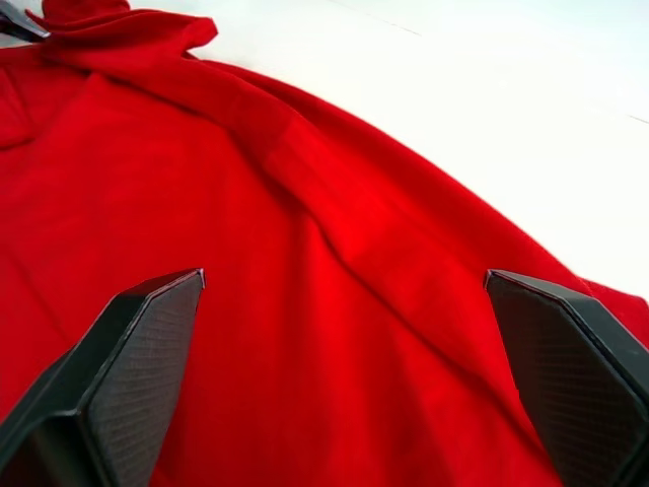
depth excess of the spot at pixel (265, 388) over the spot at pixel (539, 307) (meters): 0.064
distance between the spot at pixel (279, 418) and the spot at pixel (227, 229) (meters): 0.093
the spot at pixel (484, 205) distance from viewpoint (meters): 0.190
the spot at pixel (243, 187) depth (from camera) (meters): 0.212
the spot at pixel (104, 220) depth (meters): 0.195
